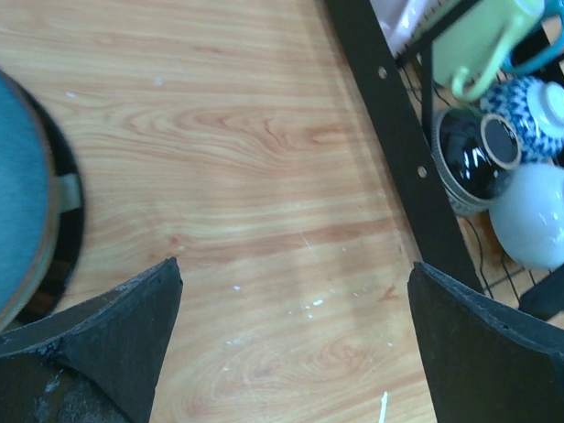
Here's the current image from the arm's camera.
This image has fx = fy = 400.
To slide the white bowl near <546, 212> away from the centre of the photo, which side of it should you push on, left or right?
left
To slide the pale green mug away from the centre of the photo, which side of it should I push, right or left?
left
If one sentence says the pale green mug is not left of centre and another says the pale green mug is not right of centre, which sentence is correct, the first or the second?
the first
